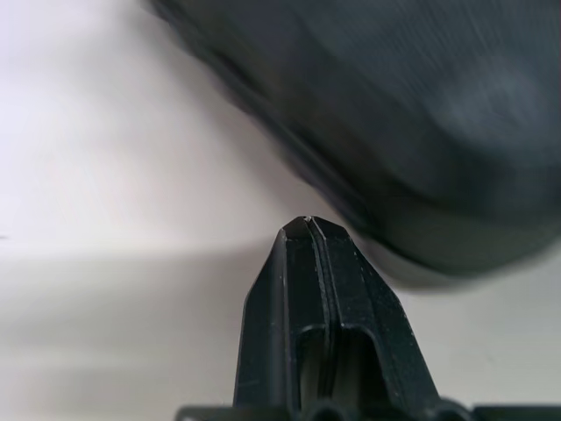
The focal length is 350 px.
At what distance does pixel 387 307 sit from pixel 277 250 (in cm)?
2.6

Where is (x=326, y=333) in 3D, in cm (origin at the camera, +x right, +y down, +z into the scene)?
(0.8, 2.1, 5.8)

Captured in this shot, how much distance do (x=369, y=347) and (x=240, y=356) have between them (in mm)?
22

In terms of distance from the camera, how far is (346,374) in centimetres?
6.4

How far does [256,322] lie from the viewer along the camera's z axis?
62 millimetres

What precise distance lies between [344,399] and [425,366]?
0.73 inches

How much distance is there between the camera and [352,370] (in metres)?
0.06

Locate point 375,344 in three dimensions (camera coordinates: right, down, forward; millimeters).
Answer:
(16, 23, 58)

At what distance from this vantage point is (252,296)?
2.66 inches

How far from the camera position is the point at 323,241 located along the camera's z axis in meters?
0.08

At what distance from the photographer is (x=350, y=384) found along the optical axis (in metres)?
0.07

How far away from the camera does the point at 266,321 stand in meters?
0.06

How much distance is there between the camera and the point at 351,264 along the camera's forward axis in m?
0.07

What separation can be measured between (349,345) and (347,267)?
1.6 centimetres

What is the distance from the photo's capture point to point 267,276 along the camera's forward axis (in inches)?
2.80

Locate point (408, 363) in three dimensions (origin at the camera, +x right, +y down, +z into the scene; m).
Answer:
(0.021, 0.026, 0.057)
